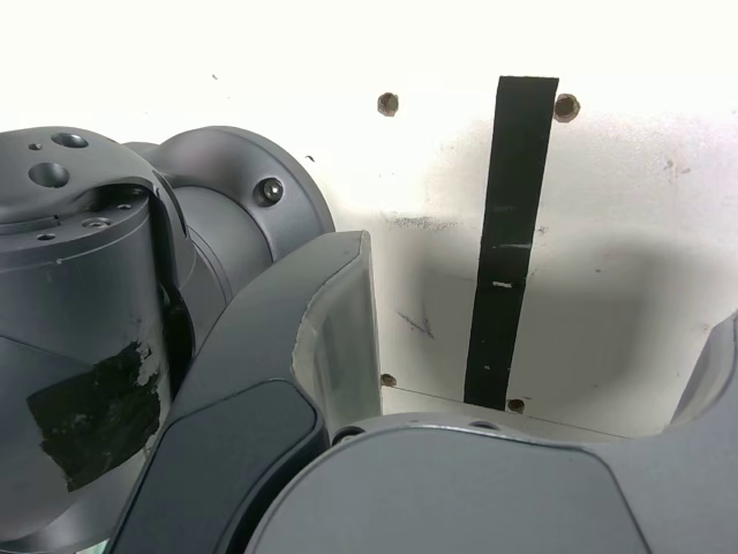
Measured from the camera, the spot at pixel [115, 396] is 5 in away.
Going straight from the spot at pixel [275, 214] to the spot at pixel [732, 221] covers 7 in.
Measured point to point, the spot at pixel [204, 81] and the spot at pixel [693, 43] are 7 in apart.
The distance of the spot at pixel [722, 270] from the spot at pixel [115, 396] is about 8 in.
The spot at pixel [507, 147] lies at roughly 7 in from the camera.
